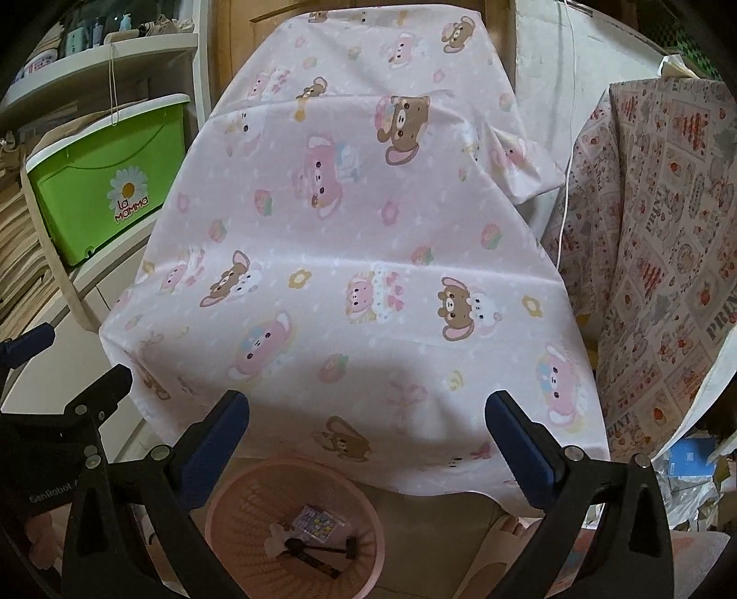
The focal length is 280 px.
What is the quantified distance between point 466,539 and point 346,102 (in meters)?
0.718

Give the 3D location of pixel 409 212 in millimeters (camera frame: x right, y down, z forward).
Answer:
(44, -106, 290)

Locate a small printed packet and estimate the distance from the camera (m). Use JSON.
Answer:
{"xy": [318, 523], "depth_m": 0.426}

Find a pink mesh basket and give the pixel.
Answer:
(230, 488)

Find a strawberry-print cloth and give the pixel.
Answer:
[663,240]

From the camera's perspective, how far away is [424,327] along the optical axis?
25.7 cm

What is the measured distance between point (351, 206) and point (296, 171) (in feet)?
0.242

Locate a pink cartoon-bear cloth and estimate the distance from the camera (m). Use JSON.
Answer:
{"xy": [349, 257], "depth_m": 0.331}

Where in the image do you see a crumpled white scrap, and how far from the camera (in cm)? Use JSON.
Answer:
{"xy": [276, 539], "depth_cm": 38.5}

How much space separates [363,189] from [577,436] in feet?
1.012

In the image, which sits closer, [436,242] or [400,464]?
[400,464]

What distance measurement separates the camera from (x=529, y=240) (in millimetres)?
278

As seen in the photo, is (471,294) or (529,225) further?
(529,225)

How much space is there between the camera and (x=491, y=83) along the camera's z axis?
11.71 inches

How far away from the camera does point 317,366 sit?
0.736ft

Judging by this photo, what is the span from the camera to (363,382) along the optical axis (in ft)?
0.696

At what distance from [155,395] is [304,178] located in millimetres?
343

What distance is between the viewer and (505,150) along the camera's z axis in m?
0.296

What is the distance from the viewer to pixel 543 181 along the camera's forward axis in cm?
29.6

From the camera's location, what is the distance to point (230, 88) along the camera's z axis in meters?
0.314

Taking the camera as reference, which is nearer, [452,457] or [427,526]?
[452,457]

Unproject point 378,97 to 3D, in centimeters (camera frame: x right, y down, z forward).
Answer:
(1.0, -21.0, 22.1)
